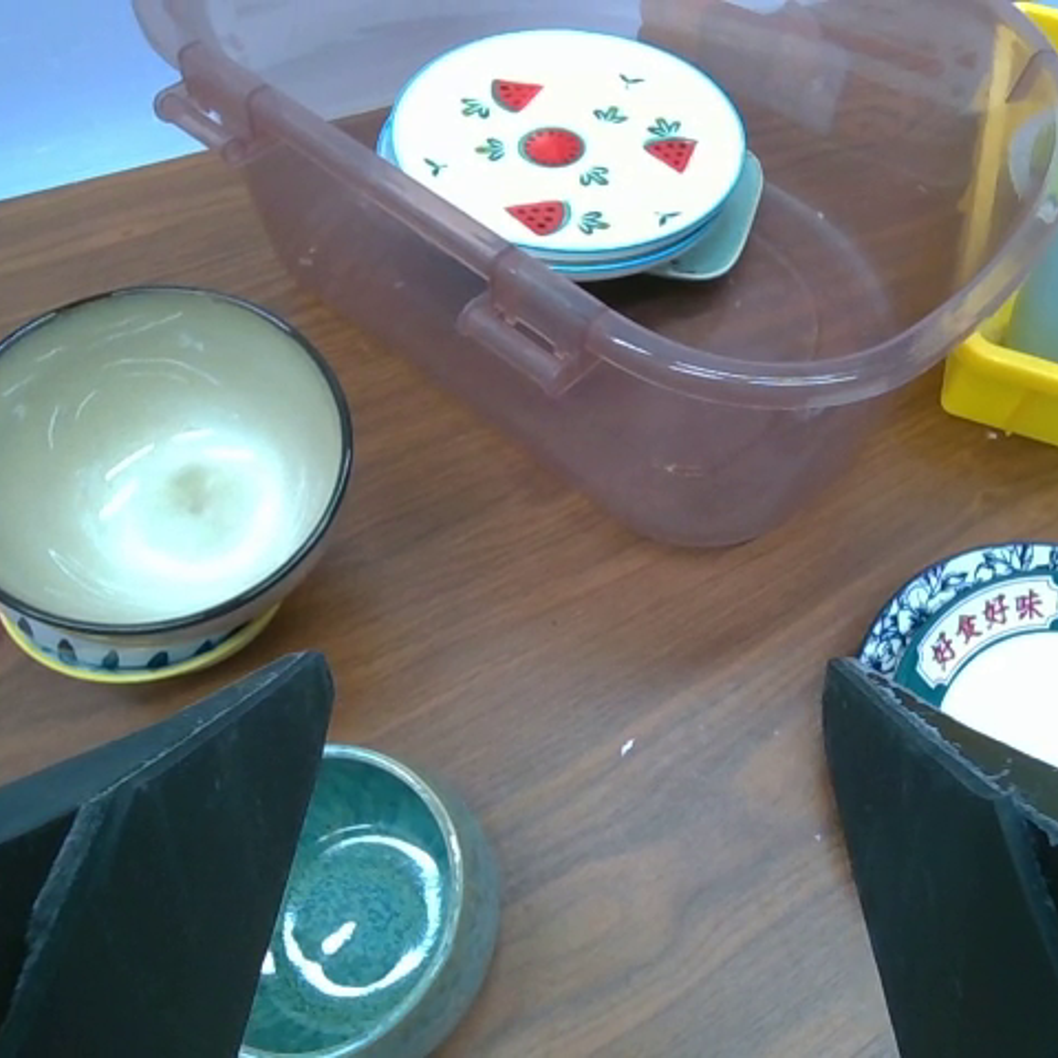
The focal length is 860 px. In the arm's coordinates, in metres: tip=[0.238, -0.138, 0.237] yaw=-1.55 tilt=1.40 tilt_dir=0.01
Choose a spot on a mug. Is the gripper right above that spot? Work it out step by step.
Mug: at (353, 926)
Where the gripper would land: (564, 903)
Error right in the picture: about -0.079 m
Error up in the picture: about -0.010 m
Picture right, in the arm's axes = (cos(yaw), sin(yaw)) = (cos(-1.55), sin(-1.55)) = (0.021, -1.000)
Picture up, in the arm's axes = (-sin(yaw), cos(yaw)) = (1.000, 0.021)
Move = error right * picture right + error up * picture up = -0.079 * (0.021, -1.000) + (-0.010) * (1.000, 0.021) = (-0.012, 0.079) m
Target = tip + move = (0.238, -0.138) + (-0.012, 0.079) = (0.226, -0.059) m
Length of the move = sqrt((-0.012)^2 + 0.079^2) = 0.080 m
Lined up (within 0.02 m)? 0.080 >= 0.02, so no
